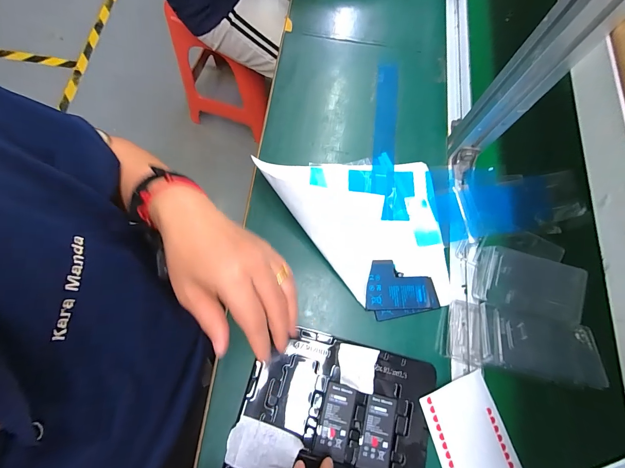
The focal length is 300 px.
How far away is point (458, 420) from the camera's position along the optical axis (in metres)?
0.355

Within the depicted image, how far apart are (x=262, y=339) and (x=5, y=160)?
0.204 metres

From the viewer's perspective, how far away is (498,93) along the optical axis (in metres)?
0.349

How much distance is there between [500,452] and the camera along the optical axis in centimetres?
35.5

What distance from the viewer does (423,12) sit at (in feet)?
1.801

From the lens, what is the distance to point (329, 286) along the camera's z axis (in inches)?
15.73

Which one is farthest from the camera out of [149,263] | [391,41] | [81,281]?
[391,41]

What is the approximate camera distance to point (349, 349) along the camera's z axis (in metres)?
0.367

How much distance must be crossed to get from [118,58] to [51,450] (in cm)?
240.5

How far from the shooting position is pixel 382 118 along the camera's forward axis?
481mm

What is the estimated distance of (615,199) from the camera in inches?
9.55

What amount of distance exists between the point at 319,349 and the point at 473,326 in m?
0.204

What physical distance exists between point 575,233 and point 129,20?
239.4 cm

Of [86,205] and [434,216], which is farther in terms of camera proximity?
[434,216]

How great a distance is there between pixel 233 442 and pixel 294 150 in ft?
1.270

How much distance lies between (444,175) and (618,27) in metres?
0.219

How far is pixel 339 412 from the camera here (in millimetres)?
351

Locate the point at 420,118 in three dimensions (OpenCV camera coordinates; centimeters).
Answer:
(17.7, -19.0, 48.4)

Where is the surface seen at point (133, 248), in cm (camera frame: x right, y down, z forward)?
(-16.7, 1.3, 27.6)

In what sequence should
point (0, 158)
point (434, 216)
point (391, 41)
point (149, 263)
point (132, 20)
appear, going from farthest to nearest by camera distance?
point (132, 20) > point (391, 41) > point (434, 216) > point (149, 263) > point (0, 158)

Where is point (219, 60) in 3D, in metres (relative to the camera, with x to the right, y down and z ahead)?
(-0.414, -0.773, 1.318)

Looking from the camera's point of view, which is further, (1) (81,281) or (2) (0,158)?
(1) (81,281)

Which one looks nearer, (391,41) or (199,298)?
(199,298)
